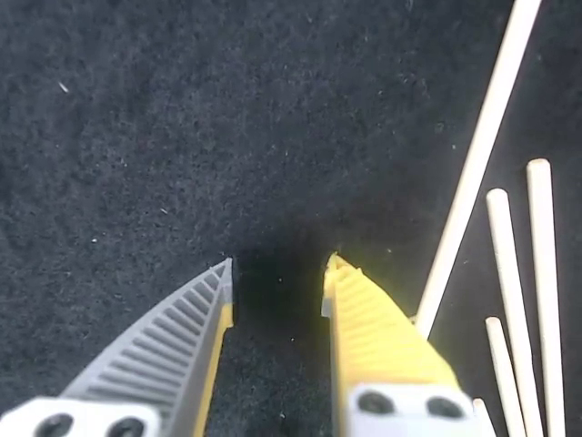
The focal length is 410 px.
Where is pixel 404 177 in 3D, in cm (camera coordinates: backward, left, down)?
(-12.4, -3.7, -1.1)

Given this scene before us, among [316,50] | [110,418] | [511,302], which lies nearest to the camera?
[110,418]

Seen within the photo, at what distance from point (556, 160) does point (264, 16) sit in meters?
0.095

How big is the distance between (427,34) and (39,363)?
15.7 centimetres

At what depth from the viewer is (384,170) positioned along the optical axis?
0.404ft

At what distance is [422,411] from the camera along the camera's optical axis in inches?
2.81

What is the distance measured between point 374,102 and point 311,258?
5.0 centimetres

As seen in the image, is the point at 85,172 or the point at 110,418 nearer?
the point at 110,418

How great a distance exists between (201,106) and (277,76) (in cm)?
2.3

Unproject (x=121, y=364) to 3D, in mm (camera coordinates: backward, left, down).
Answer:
(-86, 33, 31)

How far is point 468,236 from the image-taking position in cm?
13.1

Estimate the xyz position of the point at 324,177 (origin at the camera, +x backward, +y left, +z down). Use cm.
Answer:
(-12.3, -1.3, -1.1)

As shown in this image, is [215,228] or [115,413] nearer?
[115,413]

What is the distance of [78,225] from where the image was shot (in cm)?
12.5

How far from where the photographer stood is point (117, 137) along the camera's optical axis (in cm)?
11.8

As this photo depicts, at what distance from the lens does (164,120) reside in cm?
11.6

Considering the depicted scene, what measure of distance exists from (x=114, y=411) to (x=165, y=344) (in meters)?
0.021

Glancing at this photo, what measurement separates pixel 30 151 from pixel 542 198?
0.151 meters

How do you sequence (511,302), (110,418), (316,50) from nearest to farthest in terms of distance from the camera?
(110,418)
(316,50)
(511,302)

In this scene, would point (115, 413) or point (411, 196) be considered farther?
point (411, 196)

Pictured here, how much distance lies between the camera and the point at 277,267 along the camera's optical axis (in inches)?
5.17

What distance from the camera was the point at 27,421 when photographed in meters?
0.068

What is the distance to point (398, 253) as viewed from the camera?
13.1cm
